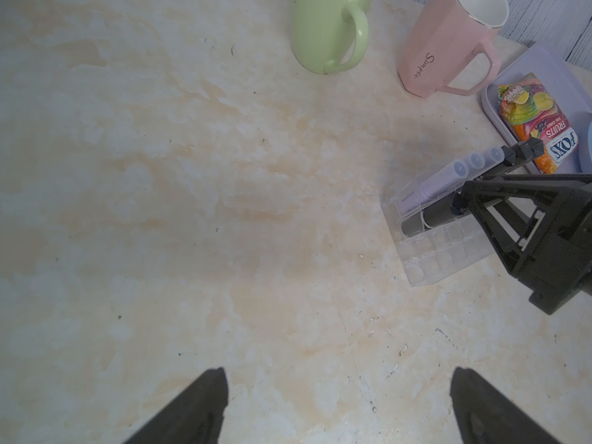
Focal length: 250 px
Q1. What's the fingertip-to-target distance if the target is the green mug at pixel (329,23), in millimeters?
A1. 288 millimeters

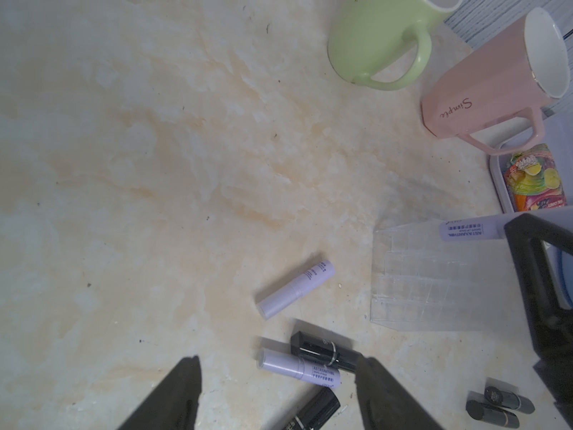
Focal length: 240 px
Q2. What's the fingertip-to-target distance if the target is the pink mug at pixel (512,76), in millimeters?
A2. 312 millimeters

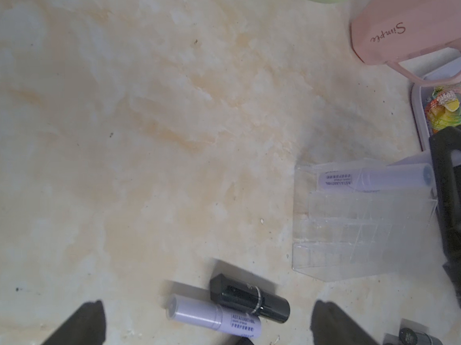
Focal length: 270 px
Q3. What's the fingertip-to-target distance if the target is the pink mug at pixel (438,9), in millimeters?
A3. 310 millimeters

